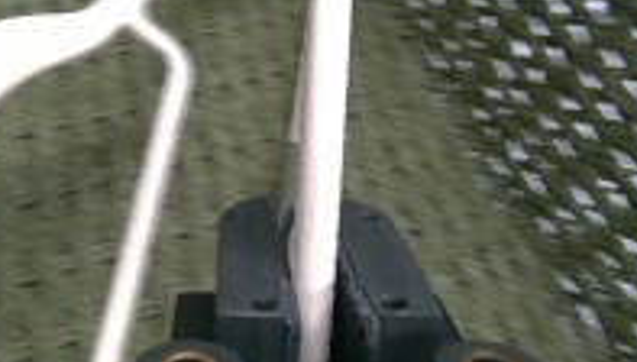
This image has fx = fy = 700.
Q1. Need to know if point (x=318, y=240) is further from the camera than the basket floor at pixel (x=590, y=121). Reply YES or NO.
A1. NO

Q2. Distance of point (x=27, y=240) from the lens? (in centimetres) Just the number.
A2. 21.6

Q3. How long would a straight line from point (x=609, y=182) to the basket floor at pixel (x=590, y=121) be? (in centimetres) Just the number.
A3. 2.0

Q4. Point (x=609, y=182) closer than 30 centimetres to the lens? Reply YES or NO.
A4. YES

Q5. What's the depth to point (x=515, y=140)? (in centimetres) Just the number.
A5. 26.3

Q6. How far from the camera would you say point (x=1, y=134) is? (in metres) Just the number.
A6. 0.231

